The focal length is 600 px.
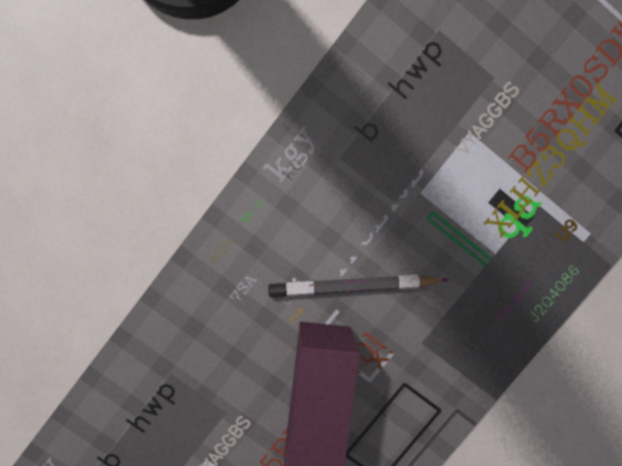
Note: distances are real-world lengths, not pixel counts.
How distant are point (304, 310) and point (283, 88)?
151mm

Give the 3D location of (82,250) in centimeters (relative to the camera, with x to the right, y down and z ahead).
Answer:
(-15.5, 1.2, 40.8)

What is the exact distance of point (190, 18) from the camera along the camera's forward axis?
0.386m

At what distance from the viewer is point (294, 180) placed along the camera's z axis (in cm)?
40.5

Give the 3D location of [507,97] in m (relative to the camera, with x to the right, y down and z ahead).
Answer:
(0.131, -0.090, 0.402)

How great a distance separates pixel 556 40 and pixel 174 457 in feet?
1.278

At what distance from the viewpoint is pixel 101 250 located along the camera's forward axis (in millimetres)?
409

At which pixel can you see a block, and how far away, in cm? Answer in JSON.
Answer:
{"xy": [319, 413], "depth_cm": 37.2}

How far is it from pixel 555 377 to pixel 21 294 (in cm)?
38.2

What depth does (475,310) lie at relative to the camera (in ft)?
1.387

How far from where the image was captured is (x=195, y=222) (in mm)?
409

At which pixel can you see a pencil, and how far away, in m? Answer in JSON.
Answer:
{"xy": [351, 285], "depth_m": 0.407}

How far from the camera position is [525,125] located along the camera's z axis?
0.406m

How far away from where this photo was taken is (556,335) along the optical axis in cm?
43.1

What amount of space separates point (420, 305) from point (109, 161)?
0.232 m

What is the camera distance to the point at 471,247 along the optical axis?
1.365 feet
